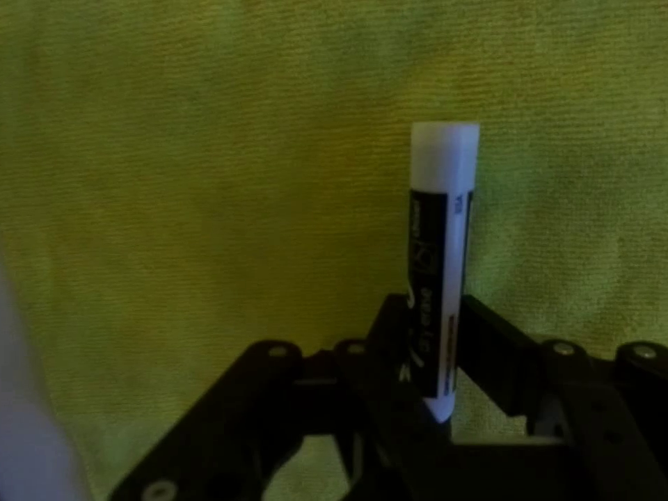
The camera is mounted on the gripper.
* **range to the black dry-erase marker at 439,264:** 146 mm
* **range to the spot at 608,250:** 155 mm
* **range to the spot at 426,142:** 139 mm
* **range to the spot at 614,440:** 85 mm
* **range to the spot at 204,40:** 158 mm
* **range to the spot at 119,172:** 179 mm
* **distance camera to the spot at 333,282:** 177 mm
